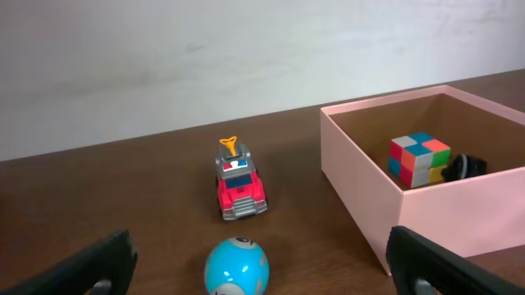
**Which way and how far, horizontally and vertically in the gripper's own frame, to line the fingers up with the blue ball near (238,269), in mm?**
left 20 mm, down 119 mm

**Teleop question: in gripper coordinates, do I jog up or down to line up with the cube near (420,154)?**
down

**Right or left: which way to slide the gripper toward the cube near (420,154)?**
right

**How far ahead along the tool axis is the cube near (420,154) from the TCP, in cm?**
22.2 cm

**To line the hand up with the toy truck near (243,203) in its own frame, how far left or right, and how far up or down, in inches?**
left 0.9 in, down 5.2 in

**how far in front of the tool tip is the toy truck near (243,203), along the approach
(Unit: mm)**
193 mm

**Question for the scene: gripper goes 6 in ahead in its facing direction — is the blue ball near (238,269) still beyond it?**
nope

